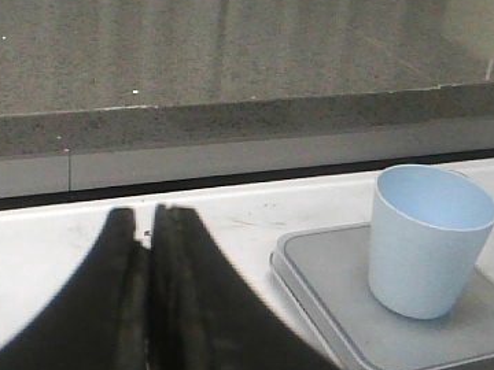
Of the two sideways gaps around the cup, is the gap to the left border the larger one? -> yes
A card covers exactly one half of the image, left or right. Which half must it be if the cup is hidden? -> right
